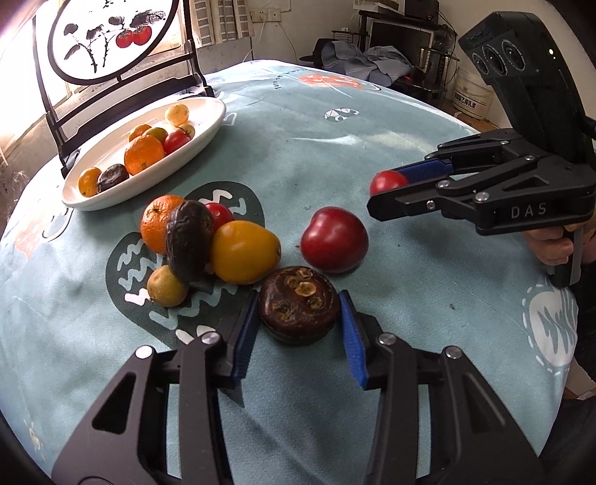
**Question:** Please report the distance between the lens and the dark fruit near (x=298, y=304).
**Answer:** 10.6 cm.

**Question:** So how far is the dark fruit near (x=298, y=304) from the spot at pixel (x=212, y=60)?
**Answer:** 122.5 cm.

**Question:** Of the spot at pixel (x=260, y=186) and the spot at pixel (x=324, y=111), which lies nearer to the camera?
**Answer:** The spot at pixel (x=260, y=186).

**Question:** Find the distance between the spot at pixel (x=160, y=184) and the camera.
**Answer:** 20.1 cm.

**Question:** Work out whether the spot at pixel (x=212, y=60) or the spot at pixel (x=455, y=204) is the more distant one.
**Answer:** The spot at pixel (x=212, y=60).

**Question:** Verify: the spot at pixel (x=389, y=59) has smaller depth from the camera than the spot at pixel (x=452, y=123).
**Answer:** No.

